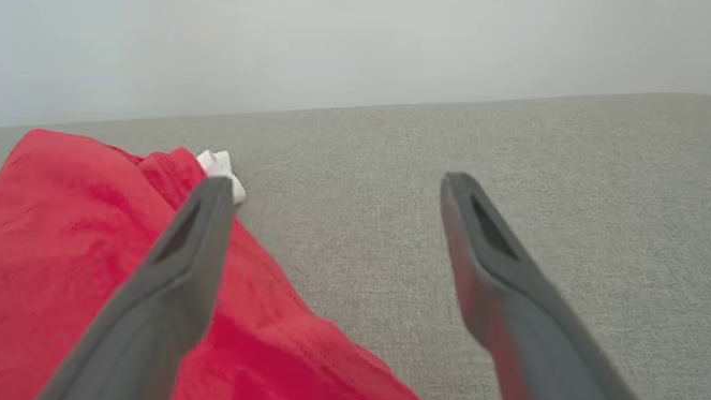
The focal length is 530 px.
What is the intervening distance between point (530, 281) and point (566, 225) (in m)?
0.26

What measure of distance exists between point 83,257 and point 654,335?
11.39 inches

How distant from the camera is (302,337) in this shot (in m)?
0.23

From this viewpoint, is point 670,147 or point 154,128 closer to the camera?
point 670,147

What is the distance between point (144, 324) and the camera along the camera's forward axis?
7.8cm

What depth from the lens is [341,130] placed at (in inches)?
17.77

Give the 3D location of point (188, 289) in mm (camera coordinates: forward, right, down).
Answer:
(87, -27, 15)

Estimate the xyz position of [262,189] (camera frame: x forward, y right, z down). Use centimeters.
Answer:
(37.7, -6.6, -0.8)

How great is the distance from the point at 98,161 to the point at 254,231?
0.338 ft

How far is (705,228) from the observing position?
1.020ft

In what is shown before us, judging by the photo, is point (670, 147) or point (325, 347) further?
point (670, 147)

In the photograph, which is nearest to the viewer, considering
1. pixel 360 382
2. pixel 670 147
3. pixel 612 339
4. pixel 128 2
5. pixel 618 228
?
pixel 360 382

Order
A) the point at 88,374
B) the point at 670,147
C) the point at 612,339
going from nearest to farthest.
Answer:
the point at 88,374 → the point at 612,339 → the point at 670,147

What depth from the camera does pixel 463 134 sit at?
425mm

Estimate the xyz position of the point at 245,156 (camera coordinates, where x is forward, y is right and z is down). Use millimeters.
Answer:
(424, -89, -36)

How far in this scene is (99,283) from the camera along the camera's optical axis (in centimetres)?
26.4

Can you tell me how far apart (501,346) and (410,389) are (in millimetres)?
150

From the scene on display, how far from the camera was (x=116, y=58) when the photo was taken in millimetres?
654

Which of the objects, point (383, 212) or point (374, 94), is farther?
point (374, 94)

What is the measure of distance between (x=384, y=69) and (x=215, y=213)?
561 millimetres

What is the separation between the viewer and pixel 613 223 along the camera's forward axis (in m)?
0.32

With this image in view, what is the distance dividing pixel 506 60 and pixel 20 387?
0.56 meters

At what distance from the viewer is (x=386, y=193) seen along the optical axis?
1.180 feet
